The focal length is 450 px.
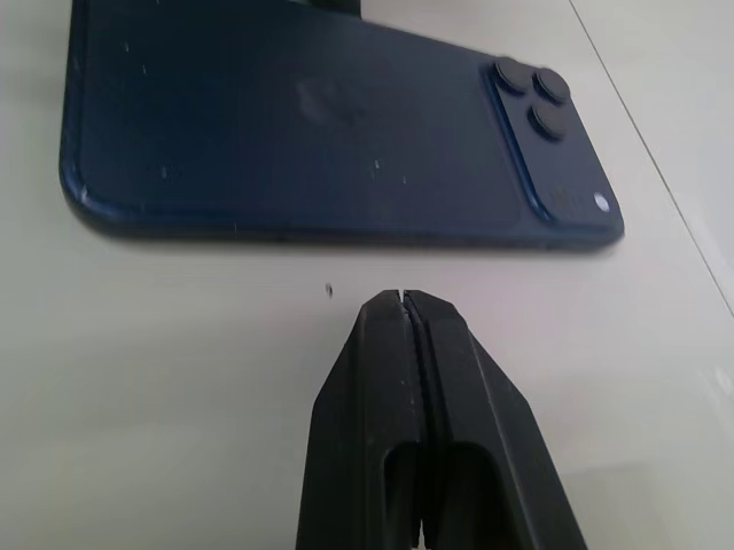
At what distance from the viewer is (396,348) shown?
0.225 feet

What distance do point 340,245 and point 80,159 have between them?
5.7cm

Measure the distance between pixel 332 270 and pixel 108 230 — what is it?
48mm

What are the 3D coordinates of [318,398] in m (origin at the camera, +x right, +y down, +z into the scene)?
(-0.006, 0.018, 0.066)

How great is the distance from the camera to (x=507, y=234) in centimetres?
13.0

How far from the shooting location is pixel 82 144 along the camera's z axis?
0.091 m

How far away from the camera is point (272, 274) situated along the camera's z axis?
10.2 cm

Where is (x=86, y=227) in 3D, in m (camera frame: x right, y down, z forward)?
(-0.057, -0.010, 0.093)

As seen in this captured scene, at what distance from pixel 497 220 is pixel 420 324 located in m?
0.067

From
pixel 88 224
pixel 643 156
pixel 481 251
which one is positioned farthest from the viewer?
pixel 643 156

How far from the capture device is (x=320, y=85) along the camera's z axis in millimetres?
121

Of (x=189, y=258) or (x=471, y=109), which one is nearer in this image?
(x=189, y=258)

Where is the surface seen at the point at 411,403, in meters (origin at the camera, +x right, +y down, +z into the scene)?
(0.007, 0.017, 0.060)

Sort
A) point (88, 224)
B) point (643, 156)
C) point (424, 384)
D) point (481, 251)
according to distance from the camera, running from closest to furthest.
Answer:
point (424, 384) < point (88, 224) < point (481, 251) < point (643, 156)

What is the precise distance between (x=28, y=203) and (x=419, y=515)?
94 millimetres

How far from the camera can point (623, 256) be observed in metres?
0.160

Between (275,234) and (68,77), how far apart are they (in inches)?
2.18

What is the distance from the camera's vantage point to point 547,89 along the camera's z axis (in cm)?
15.9

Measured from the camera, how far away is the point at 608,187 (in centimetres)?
15.9

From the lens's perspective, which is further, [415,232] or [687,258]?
[687,258]

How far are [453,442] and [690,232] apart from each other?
0.597 ft

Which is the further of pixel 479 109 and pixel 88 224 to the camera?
pixel 479 109

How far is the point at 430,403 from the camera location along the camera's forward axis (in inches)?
2.42
